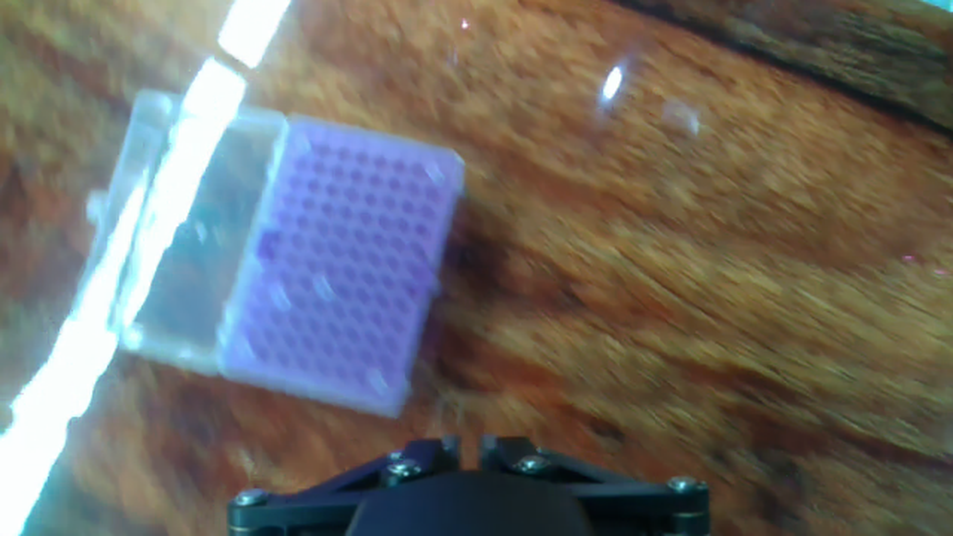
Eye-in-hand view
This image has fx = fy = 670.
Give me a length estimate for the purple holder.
12.3 centimetres.
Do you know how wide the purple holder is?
8.7 centimetres.
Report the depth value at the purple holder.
30.1 centimetres.
